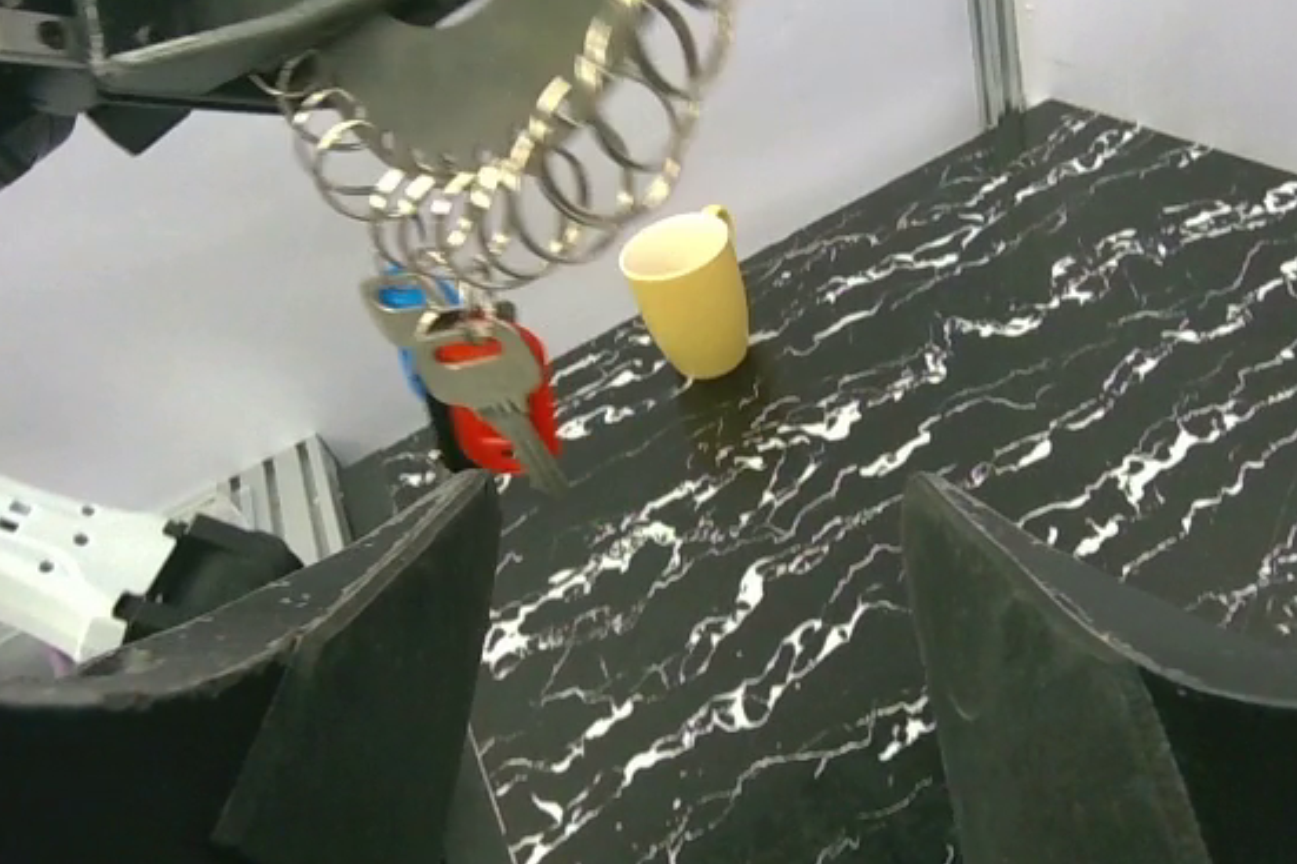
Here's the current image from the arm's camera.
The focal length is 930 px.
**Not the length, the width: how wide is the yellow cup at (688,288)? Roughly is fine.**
Just about 7 centimeters.

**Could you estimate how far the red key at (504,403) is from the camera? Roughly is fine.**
Somewhere near 20 centimeters.

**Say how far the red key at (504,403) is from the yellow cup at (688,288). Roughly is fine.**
roughly 44 centimeters

